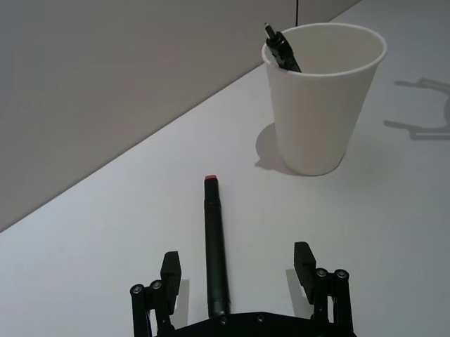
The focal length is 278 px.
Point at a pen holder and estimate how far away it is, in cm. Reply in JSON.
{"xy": [323, 99], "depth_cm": 19.4}
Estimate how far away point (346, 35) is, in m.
0.230
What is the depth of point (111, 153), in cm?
32.1
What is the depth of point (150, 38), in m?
0.292
